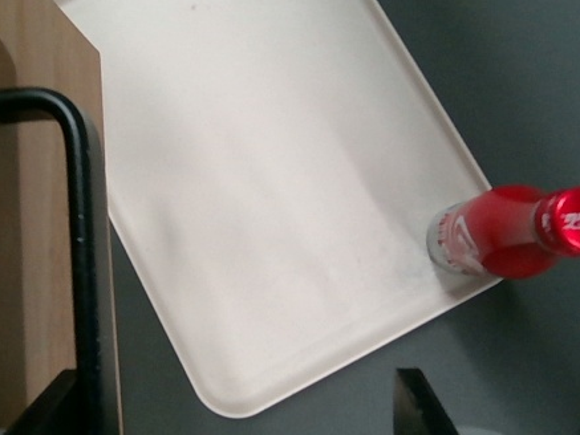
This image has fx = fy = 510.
Operator: Point to the handle bar.
Robot: (85, 281)
